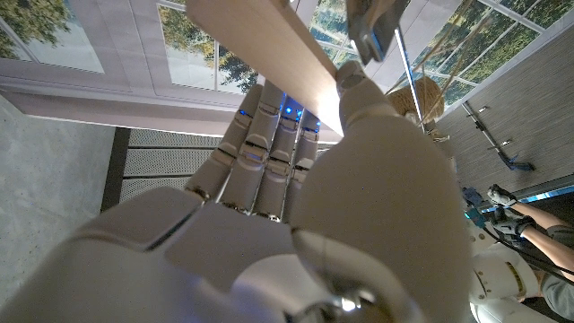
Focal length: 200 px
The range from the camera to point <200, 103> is 64.8 cm.
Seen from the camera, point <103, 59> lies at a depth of 48.8 cm.
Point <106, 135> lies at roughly 119.4 cm from the camera.
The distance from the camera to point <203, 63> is 53.7 cm.
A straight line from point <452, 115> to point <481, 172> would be 52.4 cm long.
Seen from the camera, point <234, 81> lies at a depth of 59.7 cm.
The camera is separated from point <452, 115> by 183.0 cm.
